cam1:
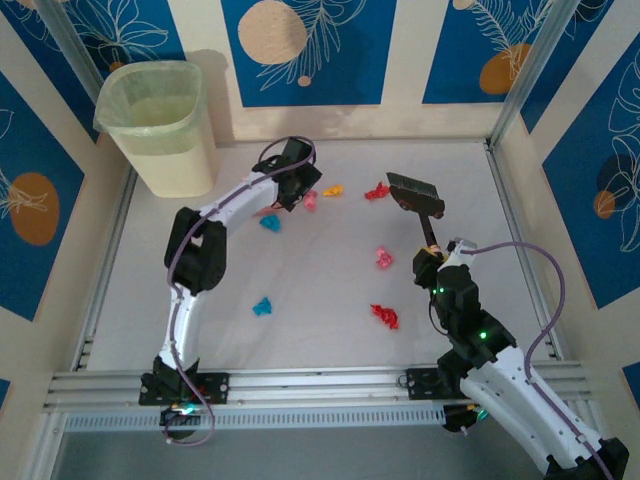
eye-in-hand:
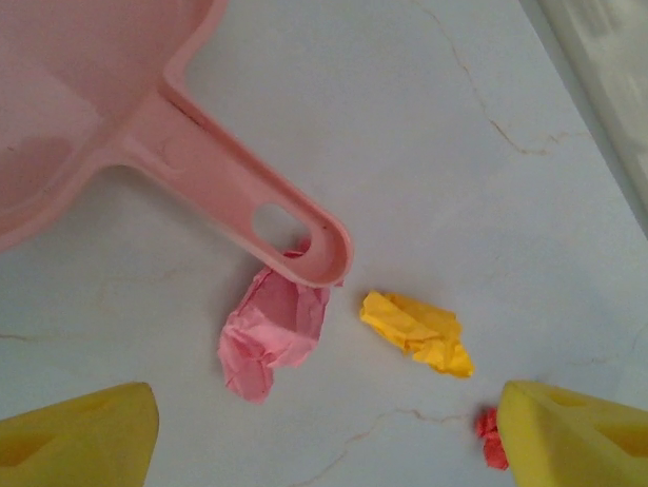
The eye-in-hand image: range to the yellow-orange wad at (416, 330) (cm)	19.1
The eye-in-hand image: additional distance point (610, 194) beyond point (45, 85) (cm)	18.5
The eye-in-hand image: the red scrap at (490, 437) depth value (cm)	25.4
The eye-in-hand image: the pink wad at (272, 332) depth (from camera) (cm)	15.4
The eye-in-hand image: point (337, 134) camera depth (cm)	18.6
